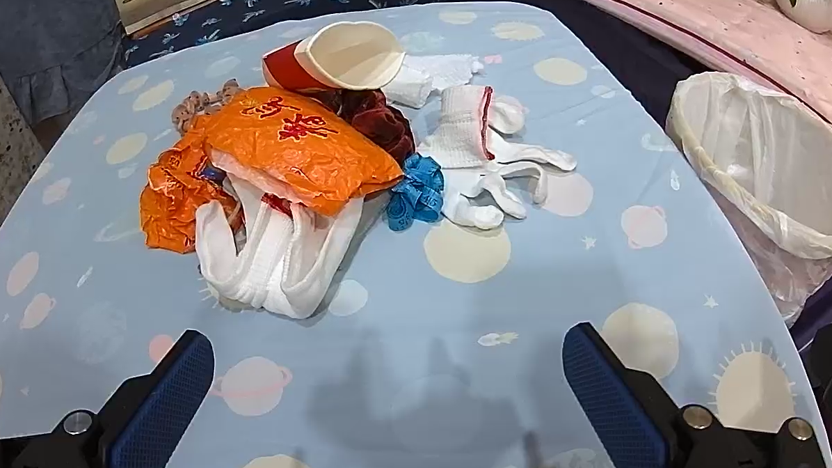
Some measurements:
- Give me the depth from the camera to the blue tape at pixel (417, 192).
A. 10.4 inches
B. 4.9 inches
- A.
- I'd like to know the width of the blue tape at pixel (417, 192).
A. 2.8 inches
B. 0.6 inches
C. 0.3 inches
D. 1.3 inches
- D.
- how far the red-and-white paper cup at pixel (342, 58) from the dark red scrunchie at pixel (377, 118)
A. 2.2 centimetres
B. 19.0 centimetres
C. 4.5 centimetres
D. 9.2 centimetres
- C.
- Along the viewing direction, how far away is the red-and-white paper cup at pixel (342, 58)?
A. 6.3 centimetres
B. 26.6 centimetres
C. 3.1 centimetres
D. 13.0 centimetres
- B.
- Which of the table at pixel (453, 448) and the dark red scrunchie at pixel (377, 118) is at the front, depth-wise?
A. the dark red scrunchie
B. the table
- B.
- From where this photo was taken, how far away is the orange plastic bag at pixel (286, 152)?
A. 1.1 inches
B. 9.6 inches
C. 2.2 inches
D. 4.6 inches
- B.
